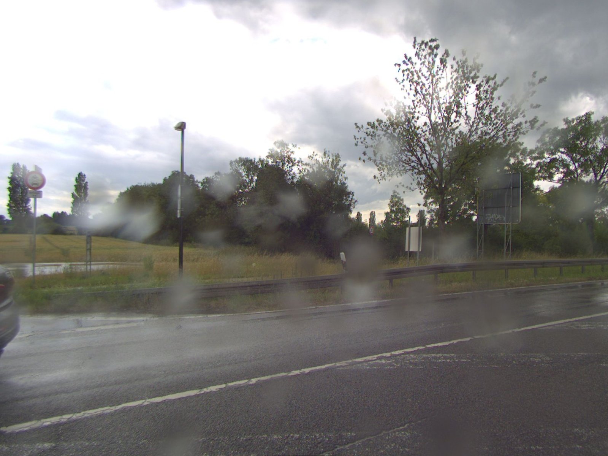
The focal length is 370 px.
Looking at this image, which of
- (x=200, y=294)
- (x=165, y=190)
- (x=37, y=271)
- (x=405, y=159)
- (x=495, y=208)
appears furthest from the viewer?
(x=165, y=190)

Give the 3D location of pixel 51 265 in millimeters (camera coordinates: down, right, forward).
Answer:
(341, -2390, 3559)

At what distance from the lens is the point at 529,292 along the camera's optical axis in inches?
370

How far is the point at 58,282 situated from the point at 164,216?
58.8m

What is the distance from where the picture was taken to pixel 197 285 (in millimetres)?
8748

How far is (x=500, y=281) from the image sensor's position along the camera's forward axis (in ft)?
40.2

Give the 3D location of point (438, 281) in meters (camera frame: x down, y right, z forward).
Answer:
(1.67, 4.38, 12.13)

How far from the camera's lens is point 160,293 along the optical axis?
846cm

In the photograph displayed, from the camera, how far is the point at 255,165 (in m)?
45.9

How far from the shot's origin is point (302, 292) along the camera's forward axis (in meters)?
9.19

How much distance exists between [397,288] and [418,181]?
15999mm

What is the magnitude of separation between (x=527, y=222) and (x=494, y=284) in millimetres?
49597

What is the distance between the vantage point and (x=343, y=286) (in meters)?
10.0

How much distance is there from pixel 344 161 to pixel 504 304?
30.8 m

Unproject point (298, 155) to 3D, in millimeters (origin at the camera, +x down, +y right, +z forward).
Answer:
(-6502, -505, 34917)

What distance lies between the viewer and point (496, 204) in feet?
70.5

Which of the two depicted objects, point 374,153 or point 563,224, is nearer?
point 374,153

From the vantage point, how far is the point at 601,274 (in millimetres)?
15778

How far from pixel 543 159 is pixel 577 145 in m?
2.39

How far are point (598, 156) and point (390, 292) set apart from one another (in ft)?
89.1

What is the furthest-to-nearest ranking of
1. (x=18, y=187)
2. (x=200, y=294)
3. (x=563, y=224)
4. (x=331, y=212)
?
(x=563, y=224) → (x=331, y=212) → (x=18, y=187) → (x=200, y=294)

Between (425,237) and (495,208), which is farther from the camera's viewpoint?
(425,237)

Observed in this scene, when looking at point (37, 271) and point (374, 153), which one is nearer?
point (37, 271)
